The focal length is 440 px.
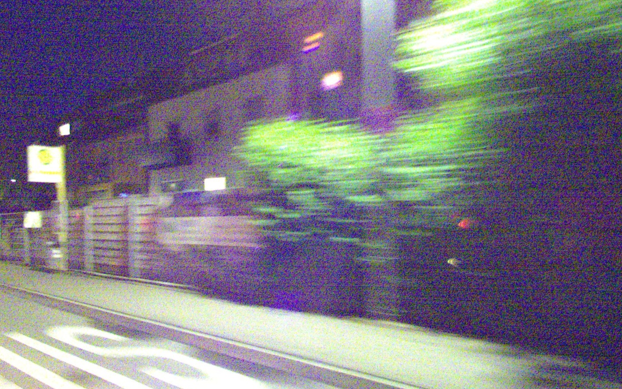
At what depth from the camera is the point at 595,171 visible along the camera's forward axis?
4.64 meters

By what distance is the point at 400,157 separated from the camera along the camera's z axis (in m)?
6.02

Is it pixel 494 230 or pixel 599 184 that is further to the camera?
pixel 494 230

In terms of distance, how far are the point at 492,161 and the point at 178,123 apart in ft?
60.7

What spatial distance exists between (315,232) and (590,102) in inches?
142

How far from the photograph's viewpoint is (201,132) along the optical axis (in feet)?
65.8

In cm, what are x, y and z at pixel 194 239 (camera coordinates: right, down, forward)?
(-228, 86, 832)

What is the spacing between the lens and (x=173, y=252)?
869 cm

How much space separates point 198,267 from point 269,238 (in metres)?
1.94

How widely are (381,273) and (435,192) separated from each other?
4.11 feet

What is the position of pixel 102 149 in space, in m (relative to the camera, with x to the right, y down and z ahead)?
(-14.14, -3.02, 28.47)

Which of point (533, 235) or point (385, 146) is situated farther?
point (385, 146)

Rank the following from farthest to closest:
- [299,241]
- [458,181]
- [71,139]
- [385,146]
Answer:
[71,139] → [299,241] → [385,146] → [458,181]

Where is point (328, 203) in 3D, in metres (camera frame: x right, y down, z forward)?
(0.23, 0.12, 6.42)

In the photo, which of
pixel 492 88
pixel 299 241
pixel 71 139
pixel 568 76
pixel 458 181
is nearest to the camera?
pixel 568 76

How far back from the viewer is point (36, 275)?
1040 centimetres

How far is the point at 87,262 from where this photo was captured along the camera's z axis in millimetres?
10726

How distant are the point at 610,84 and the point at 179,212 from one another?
698 cm

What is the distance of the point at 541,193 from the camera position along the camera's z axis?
510 centimetres

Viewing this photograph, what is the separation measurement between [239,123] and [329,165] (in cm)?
1294

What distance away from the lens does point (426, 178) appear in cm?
564

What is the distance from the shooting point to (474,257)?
5352 mm

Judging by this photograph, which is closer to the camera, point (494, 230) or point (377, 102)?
point (494, 230)
